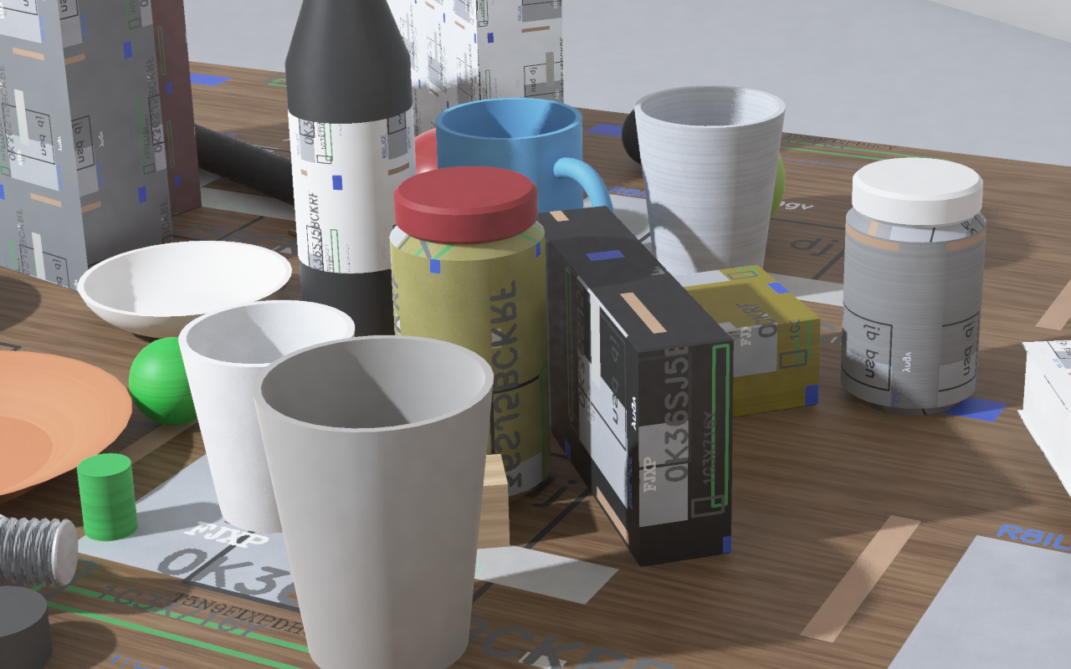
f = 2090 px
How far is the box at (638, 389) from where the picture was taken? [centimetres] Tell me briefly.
78.6 cm.
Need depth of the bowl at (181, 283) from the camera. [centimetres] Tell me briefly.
Close to 109.7 cm.
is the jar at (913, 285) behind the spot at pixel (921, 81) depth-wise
no
